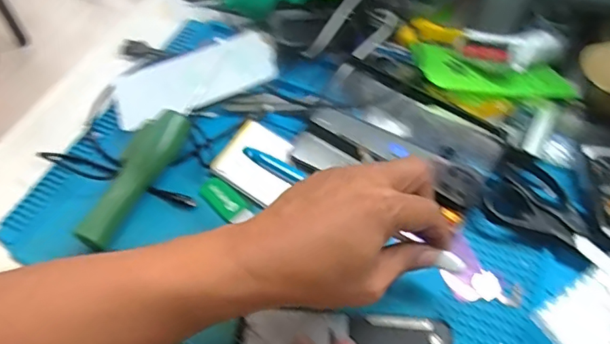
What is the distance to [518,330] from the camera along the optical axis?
38.8 centimetres

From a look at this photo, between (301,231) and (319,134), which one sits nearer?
(301,231)

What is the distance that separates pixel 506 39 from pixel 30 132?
46.1 cm

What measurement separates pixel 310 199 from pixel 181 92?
0.23 meters

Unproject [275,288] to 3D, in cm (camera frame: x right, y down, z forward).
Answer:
(-1.7, 6.9, 30.3)

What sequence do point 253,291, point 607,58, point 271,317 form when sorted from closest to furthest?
point 253,291, point 271,317, point 607,58

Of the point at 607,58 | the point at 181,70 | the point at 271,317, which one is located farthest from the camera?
the point at 181,70

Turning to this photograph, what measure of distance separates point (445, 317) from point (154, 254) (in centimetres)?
22.3

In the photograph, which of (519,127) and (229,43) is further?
(229,43)

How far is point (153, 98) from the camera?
49.0 cm

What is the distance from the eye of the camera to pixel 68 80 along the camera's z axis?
21.60 inches

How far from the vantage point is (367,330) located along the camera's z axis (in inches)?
15.22

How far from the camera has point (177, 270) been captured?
30.0 centimetres

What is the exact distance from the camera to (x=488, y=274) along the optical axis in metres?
0.41

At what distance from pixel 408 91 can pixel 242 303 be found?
0.25m

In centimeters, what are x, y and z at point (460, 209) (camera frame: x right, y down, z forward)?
(13.0, 3.2, 42.9)

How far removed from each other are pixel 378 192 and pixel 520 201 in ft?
0.57

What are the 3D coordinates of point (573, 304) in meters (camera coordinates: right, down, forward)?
(0.197, 0.097, 0.376)

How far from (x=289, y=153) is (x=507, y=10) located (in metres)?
0.35

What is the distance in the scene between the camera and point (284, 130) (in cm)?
49.2

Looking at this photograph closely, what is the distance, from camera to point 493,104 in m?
0.48

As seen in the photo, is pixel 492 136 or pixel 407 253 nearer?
pixel 407 253

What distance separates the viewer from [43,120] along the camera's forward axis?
0.51 metres
